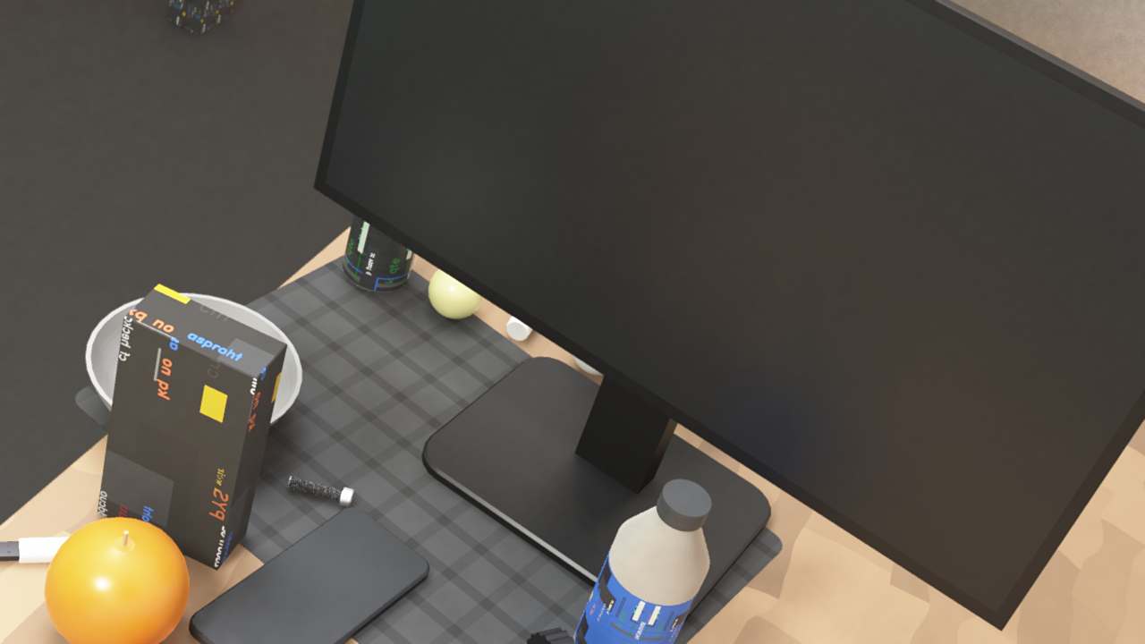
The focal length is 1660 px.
Estimate, in the real 3D scene, the distance from the box at [189, 423] to the ball at [452, 297]. Answer in mm. Leave out the unit. 323
Which one is more in the foreground, the ball at [452, 297] or the bottle at [650, 572]? bottle
Judge whether the box at [189, 423] lies more than 2000 millimetres away from the camera. No
What depth does the camera see point [844, 471] at? Answer in mm. Leave out the unit. 1054
